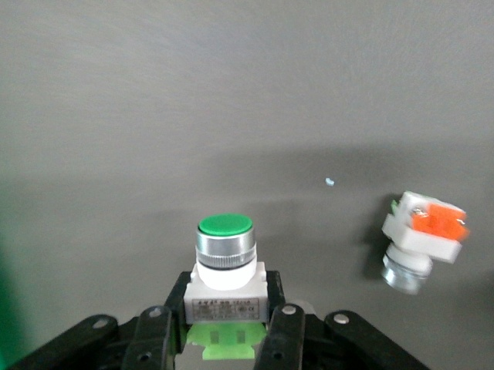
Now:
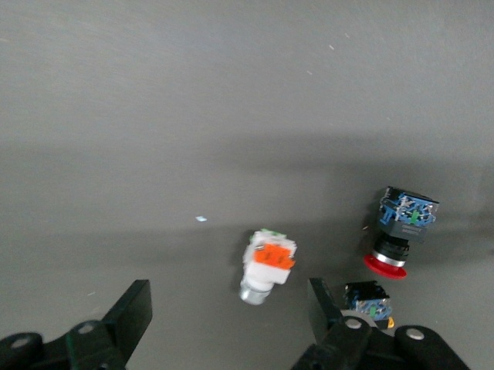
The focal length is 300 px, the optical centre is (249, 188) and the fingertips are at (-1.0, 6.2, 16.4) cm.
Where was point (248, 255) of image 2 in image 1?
[398, 224]
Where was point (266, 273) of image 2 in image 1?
[427, 245]
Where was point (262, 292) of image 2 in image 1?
[417, 274]
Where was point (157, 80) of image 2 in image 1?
out of view
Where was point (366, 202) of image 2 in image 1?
out of view
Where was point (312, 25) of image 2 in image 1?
out of view
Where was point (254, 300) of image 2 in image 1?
[405, 285]
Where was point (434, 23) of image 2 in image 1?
out of view
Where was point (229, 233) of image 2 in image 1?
[363, 199]
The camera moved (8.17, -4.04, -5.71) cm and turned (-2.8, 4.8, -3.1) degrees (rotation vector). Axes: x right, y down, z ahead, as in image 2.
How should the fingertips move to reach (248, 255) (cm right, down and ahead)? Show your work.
In image 1: (398, 224)
Lens distortion: small
Without the rotation = (398, 224) rotated by (2.8, -4.8, 3.1) degrees = (366, 215)
Parallax in x = 366 - 248 = 118 px
Pixels from centre = 366 - 249 = 117 px
Depth = (focal length * move right - pixels from centre * move ahead) / parallax = (300 * 8.17 - 117 * (-5.71)) / 118 = (2451 - (-668.07)) / 118 = 3119.07 / 118 = 26.4 cm
Right of the camera = (x - centre x) * depth / focal length = (248 - 249) * 26.4 / 300 = -0.1 cm
Down from the camera = (y - centre y) * depth / focal length = (255 - 188) * 26.4 / 300 = 5.9 cm
From the fingertips = (right, down, depth) - fingertips = (-0.1, 5.9, 26.4) - (-1.0, 6.2, 16.4) = (0.9, -0.3, 10.0) cm
Would closing now pinch that exact spot? no
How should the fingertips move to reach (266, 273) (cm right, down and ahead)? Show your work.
In image 1: (427, 245)
Lens distortion: small
Without the rotation = (427, 245) rotated by (2.8, -4.8, 3.1) degrees = (391, 236)
Parallax in x = 391 - 266 = 125 px
Pixels from centre = 391 - 249 = 142 px
Depth = (focal length * move right - pixels from centre * move ahead) / parallax = (300 * 8.17 - 142 * (-5.71)) / 125 = (2451 - (-810.82)) / 125 = 3261.82 / 125 = 26.1 cm
Right of the camera = (x - centre x) * depth / focal length = (266 - 249) * 26.1 / 300 = 1.5 cm
Down from the camera = (y - centre y) * depth / focal length = (273 - 188) * 26.1 / 300 = 7.4 cm
From the fingertips = (right, down, depth) - fingertips = (1.5, 7.4, 26.1) - (-1.0, 6.2, 16.4) = (2.5, 1.2, 9.7) cm
Would closing now pinch that exact spot? no
